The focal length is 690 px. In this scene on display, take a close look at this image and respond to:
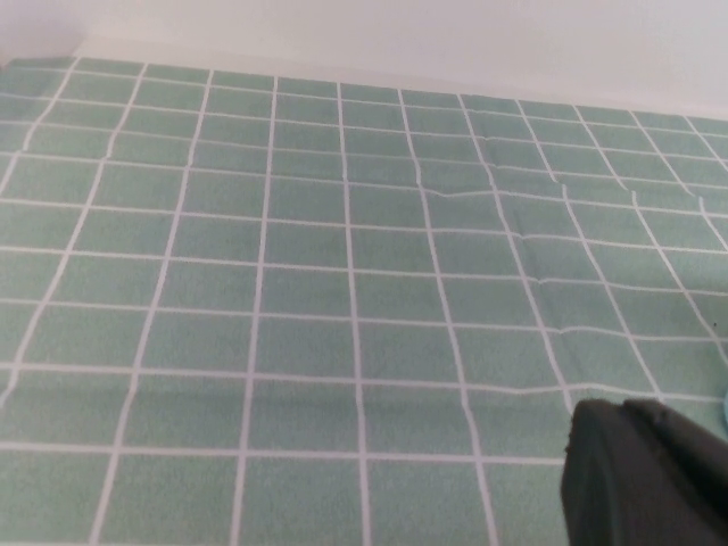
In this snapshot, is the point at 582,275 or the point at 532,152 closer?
the point at 582,275

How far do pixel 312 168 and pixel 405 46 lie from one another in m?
0.20

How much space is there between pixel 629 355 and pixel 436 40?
1.208ft

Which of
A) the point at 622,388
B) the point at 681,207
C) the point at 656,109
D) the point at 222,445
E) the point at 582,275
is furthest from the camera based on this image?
the point at 656,109

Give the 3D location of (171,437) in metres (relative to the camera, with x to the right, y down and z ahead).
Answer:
(-0.083, 0.069, 0.308)

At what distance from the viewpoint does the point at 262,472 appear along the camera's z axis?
29.9 centimetres

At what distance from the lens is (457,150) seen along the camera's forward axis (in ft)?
1.84

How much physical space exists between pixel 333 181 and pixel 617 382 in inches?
9.28

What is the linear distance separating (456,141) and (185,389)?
0.34 metres

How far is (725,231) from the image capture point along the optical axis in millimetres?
517

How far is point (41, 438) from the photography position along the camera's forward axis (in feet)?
0.98

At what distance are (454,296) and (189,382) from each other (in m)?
0.16

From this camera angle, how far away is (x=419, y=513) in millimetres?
293

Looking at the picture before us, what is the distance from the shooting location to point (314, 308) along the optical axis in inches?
15.11

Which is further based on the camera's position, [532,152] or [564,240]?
[532,152]

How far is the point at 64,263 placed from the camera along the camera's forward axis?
0.39 metres

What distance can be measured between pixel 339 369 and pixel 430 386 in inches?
1.85

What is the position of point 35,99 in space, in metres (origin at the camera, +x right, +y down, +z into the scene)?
(-0.244, -0.140, 0.528)

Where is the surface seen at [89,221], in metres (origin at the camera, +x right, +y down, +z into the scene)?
(-0.162, -0.038, 0.420)

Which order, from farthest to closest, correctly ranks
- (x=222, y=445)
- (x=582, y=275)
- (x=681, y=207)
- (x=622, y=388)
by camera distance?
(x=681, y=207) → (x=582, y=275) → (x=622, y=388) → (x=222, y=445)

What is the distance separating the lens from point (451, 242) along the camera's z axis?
453 millimetres

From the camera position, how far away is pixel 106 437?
0.997 ft

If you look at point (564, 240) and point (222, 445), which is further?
point (564, 240)
